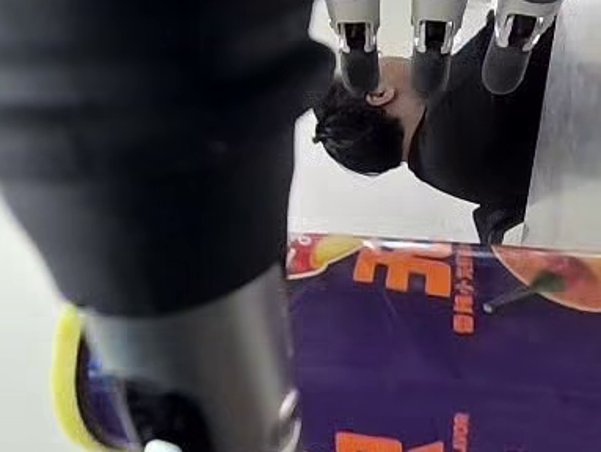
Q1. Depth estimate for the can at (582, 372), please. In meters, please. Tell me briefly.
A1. Maybe 0.088 m.

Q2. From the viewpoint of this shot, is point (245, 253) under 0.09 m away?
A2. Yep

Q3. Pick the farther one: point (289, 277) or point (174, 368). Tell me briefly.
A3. Looks like point (289, 277).

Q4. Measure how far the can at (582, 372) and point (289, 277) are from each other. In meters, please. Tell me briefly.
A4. 0.063 m

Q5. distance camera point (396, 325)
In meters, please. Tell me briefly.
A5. 0.098 m.

